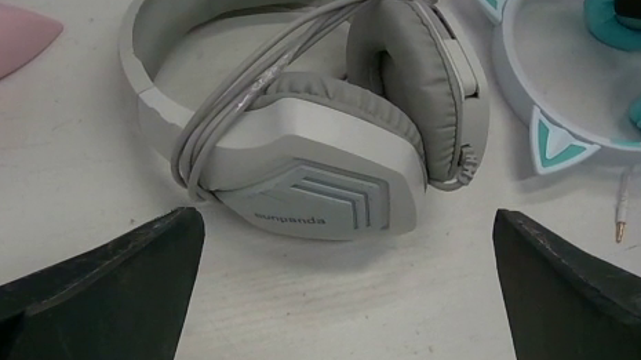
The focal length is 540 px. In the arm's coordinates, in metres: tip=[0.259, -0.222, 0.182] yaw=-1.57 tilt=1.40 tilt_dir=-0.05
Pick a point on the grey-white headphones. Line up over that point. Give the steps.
Grey-white headphones: at (292, 115)
Where the gripper would land: (263, 337)
Offset right in the picture ~ -0.007 m, after correcting for the viewing angle (in raw pixels, the point is right of the landing spot)
Offset up in the picture ~ 0.078 m
Picture right, in the arm's axes = (cos(yaw), sin(yaw)) = (cos(-1.57), sin(-1.57)) = (0.001, -1.000)
Picture up, in the arm's axes = (-sin(yaw), cos(yaw)) = (1.000, 0.001)
Move = offset right * picture right + offset up * picture up = -0.007 * (0.001, -1.000) + 0.078 * (1.000, 0.001) = (0.078, 0.007) m
Target = tip + move = (0.259, -0.222) + (0.078, 0.007) = (0.337, -0.215) m
Length of the move = sqrt(0.078**2 + 0.007**2) = 0.078 m
Lined up before moving (within 0.02 m)? 0.078 >= 0.02, so no
